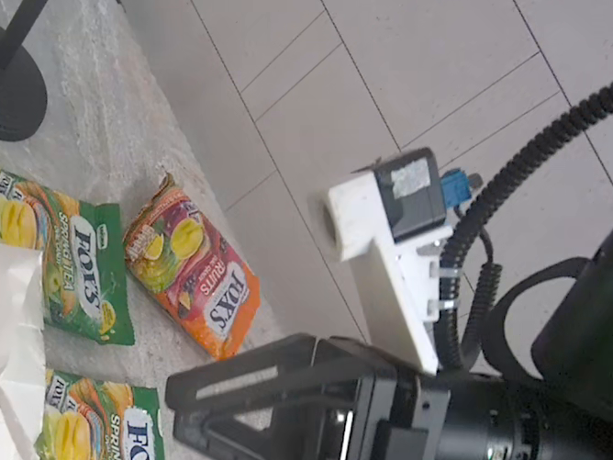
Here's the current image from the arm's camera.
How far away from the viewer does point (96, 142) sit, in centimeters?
About 63.3 centimeters
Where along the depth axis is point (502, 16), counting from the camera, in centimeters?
About 69.7 centimeters
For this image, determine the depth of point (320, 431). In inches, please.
About 10.1 inches
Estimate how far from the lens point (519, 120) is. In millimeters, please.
About 699 millimeters
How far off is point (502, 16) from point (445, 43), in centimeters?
About 4.6 centimeters
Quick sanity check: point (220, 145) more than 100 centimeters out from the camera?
No
